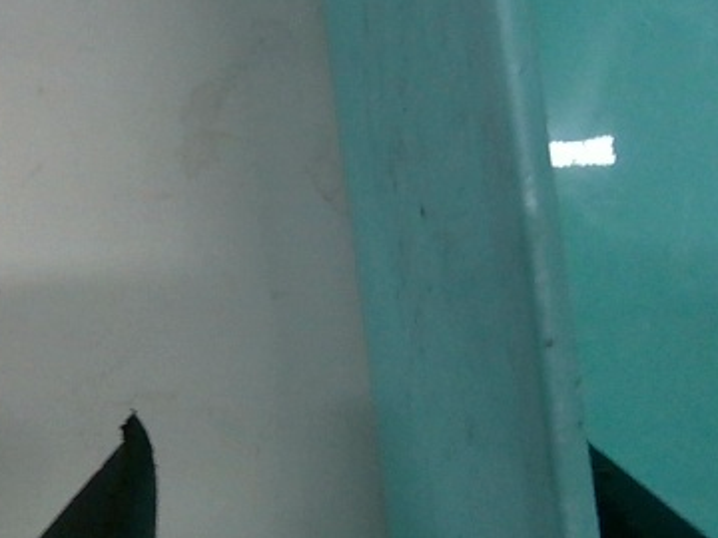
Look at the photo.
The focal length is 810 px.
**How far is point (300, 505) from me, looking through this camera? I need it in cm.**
15.4 cm.

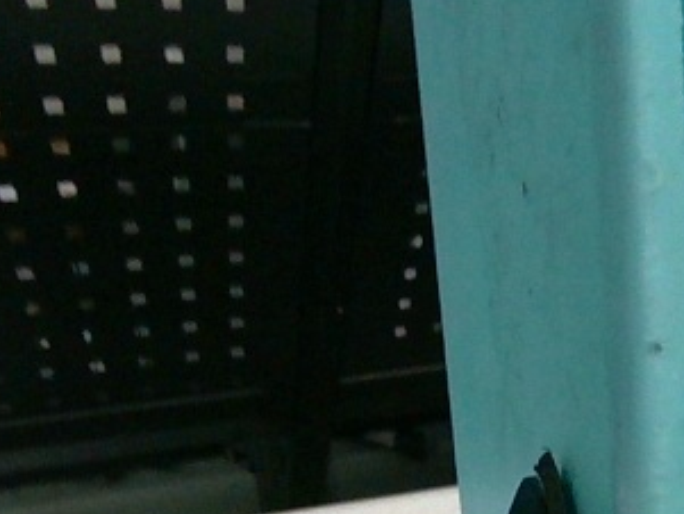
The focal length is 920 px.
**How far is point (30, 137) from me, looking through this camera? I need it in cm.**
61.0 cm.

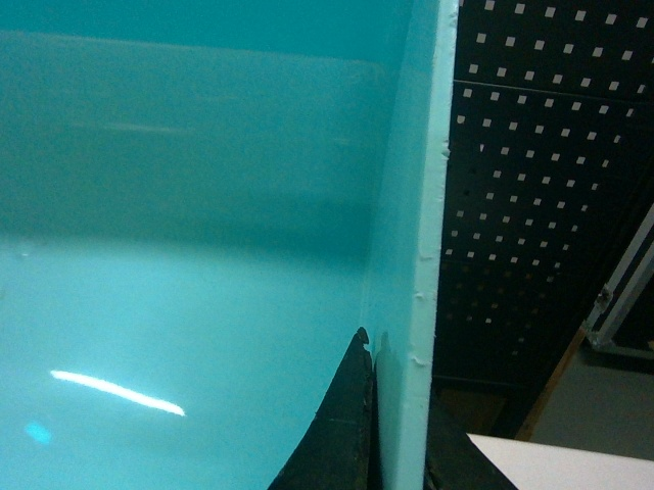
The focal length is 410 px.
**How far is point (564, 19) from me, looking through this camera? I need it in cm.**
51.1 cm.

